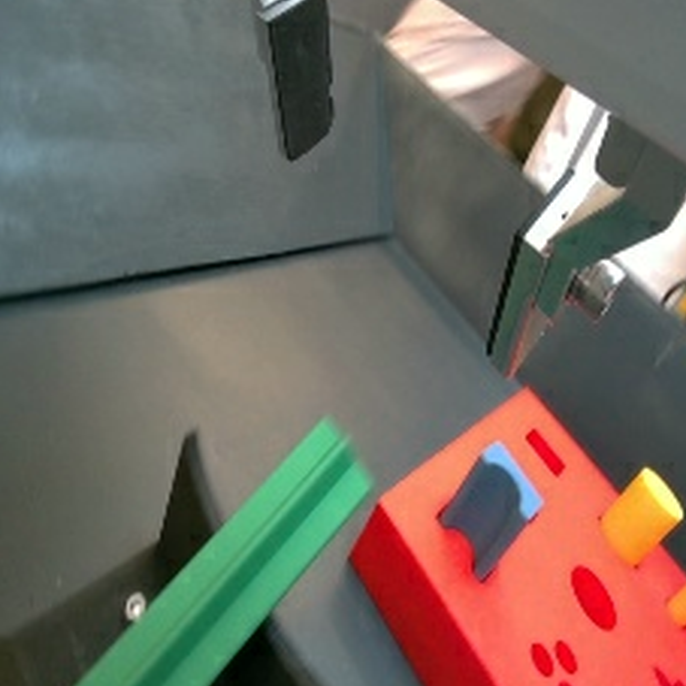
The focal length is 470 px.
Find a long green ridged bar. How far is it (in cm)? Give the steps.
Location: (200, 621)
Endpoints: (195, 559), (262, 620)
Size in pixels = √((262 − 195)² + (620 − 559)²) = 91 px
Real size ≈ 3.5 cm
Depth = focal length × real size / size in pixels = 470 × 3.5 / 91 = 18.1 cm
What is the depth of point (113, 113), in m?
0.370
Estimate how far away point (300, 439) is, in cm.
36.0
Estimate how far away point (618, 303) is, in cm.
51.0
